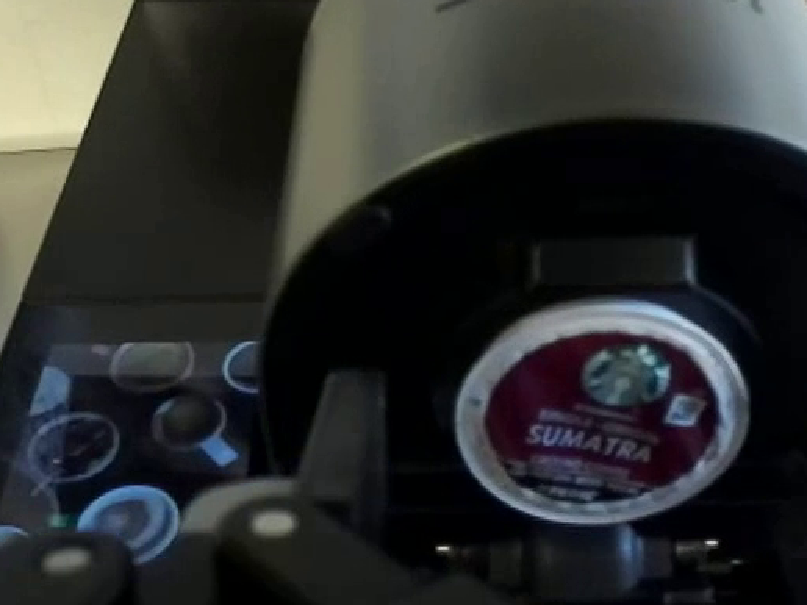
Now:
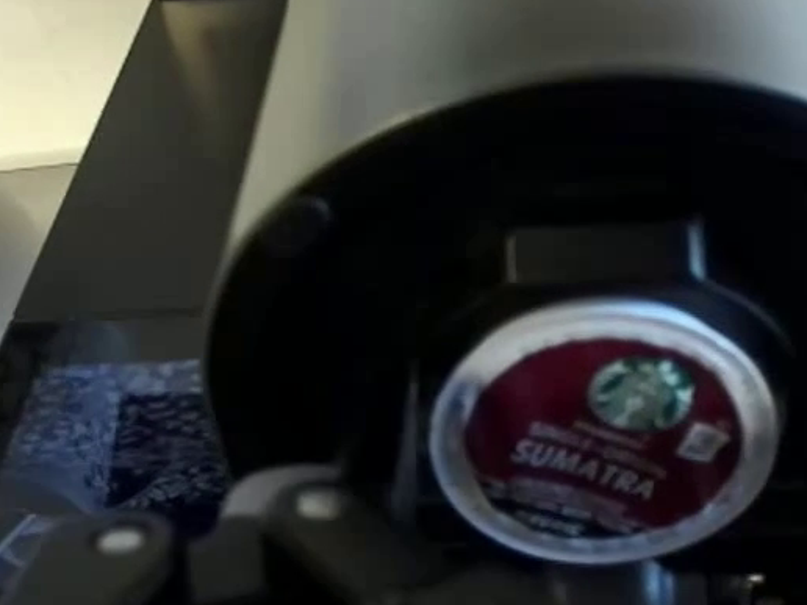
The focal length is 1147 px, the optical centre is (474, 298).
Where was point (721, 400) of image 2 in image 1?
[700, 381]
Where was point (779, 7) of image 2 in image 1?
[764, 62]
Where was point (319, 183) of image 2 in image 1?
[385, 195]
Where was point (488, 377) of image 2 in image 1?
[506, 366]
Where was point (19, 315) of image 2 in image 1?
[25, 296]
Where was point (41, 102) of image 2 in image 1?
[12, 89]
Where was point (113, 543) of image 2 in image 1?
on the gripper
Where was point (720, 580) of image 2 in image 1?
[681, 544]
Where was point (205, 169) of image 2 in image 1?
[198, 165]
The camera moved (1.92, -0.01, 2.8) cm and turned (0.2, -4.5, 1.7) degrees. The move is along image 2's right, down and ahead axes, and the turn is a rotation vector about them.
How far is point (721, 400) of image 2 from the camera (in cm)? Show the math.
Match in image 1: (700, 381)
Lens distortion: small
Corrected for the turn = (700, 381) rotated by (-0.2, 4.5, -1.7) degrees = (798, 378)
Parallax in x = 798 - 721 = 77 px
Pixels from centre = 798 - 474 = 324 px
Depth = (focal length * move right - pixels from centre * move ahead) / parallax = (1147 * 1.92 - 324 * 2.8) / 77 = (2202.24 - 907.2) / 77 = 1295.04 / 77 = 16.8 cm
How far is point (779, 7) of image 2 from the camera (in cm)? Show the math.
Match in image 1: (764, 62)
Lens distortion: small
Corrected for the turn = (764, 62) rotated by (-0.2, 4.5, -1.7) degrees = (854, 51)
Parallax in x = 854 - 779 = 75 px
Pixels from centre = 854 - 474 = 380 px
Depth = (focal length * move right - pixels from centre * move ahead) / parallax = (1147 * 1.92 - 380 * 2.8) / 75 = (2202.24 - 1064) / 75 = 1138.24 / 75 = 15.2 cm
